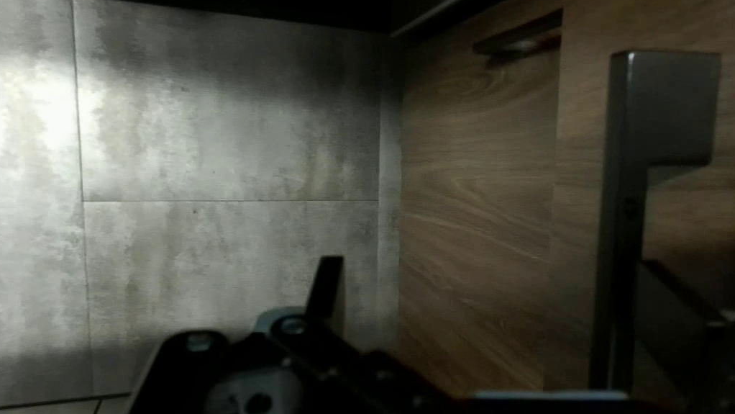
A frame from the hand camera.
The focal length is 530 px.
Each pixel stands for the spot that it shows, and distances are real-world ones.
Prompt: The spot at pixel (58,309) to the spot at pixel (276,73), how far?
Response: Approximately 496 millimetres.

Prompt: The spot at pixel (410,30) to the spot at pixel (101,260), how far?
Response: Approximately 578 millimetres.

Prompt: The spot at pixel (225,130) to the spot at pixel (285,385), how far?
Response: Approximately 785 millimetres.

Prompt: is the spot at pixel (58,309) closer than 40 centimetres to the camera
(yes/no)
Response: No.

